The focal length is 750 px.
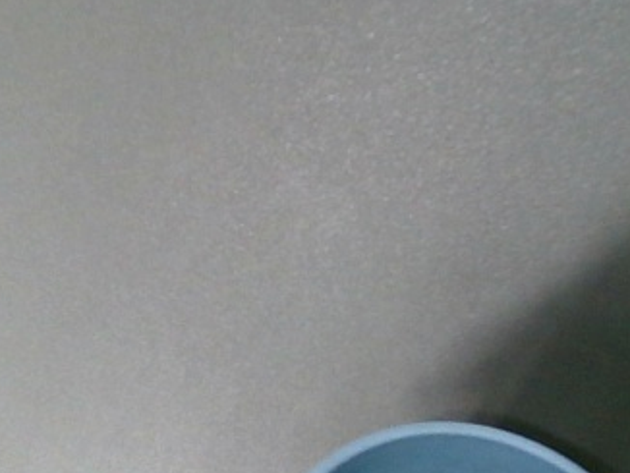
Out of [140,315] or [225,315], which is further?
[140,315]

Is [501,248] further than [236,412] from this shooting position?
No

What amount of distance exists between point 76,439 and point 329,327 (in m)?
0.145

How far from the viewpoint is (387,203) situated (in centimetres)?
16.3

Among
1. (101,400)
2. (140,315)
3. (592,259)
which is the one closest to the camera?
(592,259)

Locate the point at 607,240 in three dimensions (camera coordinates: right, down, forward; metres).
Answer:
(0.054, 0.001, 0.139)

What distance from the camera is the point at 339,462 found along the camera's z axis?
0.143 metres

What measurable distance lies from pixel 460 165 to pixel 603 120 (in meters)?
0.029

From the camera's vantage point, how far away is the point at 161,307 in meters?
0.221

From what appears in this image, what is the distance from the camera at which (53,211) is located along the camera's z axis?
0.232m

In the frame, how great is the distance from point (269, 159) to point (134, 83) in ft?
0.141

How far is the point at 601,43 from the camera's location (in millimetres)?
128

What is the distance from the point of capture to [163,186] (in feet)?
0.659

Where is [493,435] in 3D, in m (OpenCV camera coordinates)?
(0.035, 0.039, 0.144)

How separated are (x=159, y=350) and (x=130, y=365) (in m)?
0.019

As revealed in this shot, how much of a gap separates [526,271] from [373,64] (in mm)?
51

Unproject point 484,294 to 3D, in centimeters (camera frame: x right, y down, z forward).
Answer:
(3.6, 1.3, 15.8)

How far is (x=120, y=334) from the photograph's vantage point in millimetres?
238

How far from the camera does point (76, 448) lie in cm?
28.5

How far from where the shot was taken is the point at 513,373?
0.527 feet

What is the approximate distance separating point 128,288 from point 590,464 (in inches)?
5.47

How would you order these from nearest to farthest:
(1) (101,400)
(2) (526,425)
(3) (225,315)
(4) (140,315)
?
(2) (526,425)
(3) (225,315)
(4) (140,315)
(1) (101,400)
